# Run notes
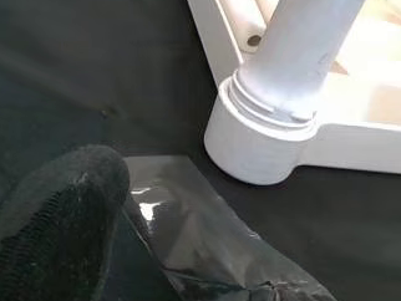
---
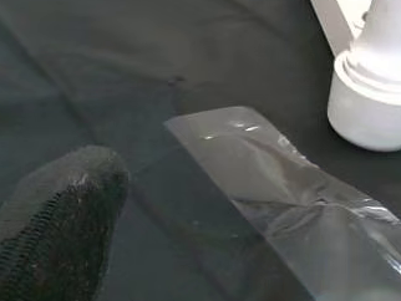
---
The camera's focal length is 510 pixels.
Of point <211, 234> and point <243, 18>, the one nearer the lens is point <211, 234>.
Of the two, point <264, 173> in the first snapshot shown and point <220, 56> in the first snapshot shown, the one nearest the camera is point <264, 173> in the first snapshot shown.
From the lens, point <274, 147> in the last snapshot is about 9.8 inches away.
